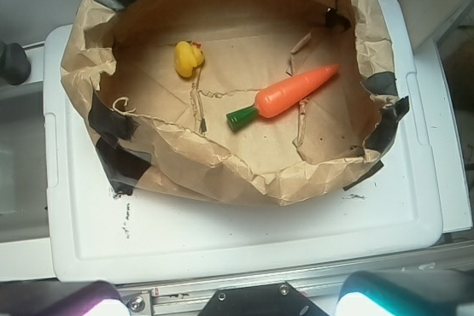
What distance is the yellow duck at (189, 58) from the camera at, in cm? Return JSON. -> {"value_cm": 27.5}
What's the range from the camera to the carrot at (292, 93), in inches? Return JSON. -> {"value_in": 10.8}
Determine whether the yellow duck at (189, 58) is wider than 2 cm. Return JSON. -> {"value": true}
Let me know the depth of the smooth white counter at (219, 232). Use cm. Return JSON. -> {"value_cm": 28.3}
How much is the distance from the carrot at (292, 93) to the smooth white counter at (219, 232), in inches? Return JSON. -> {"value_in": 6.1}
